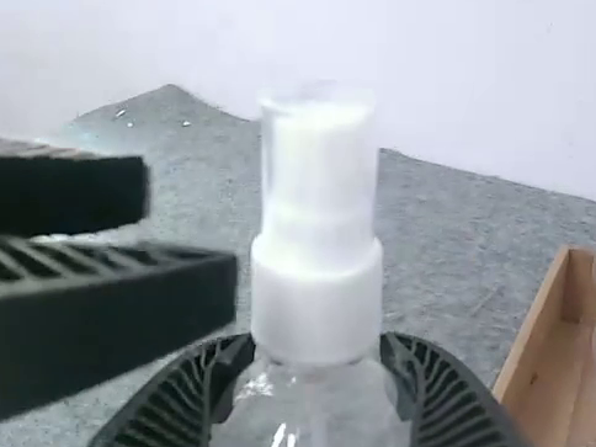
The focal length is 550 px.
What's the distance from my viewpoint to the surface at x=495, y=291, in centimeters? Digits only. 34.1
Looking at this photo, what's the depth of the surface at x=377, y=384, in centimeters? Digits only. 10.8
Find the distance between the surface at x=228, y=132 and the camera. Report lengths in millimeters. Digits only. 606
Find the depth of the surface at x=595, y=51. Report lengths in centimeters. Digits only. 37.8
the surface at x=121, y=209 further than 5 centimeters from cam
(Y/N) Y
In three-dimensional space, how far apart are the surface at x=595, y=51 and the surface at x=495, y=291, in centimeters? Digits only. 18.9
